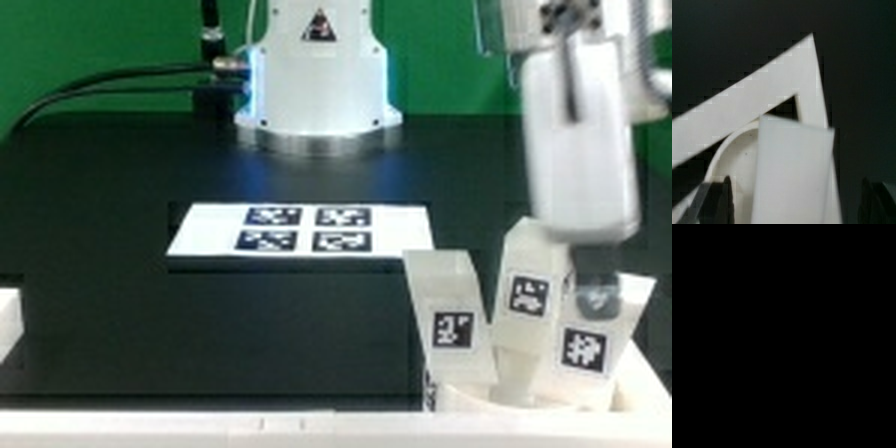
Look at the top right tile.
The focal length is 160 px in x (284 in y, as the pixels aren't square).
depth to the leg seen at column 794, row 170 (centimetres) = 7
point column 733, row 76 range from camera (centimetres) = 15
farthest of point column 789, row 140 and point column 693, row 120 = point column 693, row 120
point column 676, row 141 distance to camera (centimetres) = 13
